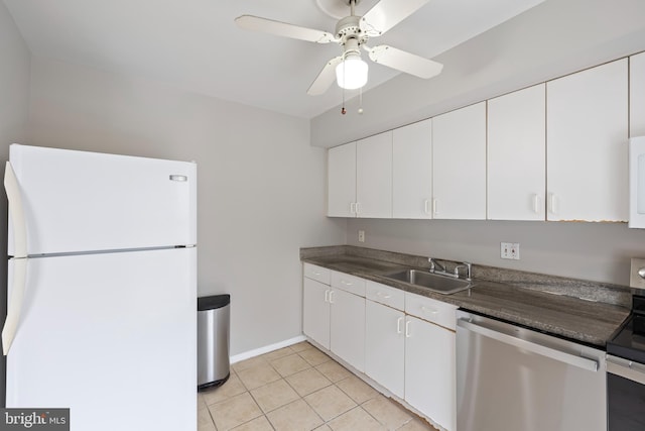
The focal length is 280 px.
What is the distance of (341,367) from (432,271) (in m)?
1.20

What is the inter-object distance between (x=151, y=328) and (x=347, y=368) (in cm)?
173

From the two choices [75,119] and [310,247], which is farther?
[310,247]

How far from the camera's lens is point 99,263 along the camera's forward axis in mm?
1339

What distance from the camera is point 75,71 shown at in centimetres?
200

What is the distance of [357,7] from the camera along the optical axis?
139 centimetres

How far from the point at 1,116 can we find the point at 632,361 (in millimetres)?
3006

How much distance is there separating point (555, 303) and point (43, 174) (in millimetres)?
2650

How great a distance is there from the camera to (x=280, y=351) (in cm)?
287

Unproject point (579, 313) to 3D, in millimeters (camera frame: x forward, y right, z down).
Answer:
(1437, 1311, 498)

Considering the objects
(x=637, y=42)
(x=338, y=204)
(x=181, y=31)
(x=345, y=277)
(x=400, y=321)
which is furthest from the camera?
(x=338, y=204)

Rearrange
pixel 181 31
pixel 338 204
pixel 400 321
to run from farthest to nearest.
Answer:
pixel 338 204 → pixel 400 321 → pixel 181 31

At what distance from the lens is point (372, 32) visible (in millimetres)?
1188

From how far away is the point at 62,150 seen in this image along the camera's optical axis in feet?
4.15

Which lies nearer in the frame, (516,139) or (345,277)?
(516,139)

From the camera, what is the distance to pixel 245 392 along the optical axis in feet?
7.32

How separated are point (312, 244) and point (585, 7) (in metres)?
2.62

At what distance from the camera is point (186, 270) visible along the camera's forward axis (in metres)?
1.58

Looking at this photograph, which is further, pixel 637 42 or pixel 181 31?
pixel 181 31

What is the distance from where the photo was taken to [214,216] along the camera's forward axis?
254 centimetres

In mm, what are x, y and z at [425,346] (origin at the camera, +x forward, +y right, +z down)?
(1812, 664, 842)

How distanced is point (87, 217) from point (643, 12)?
2.52 m

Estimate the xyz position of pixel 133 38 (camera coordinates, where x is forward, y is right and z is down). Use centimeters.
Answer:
(172, -115, -108)
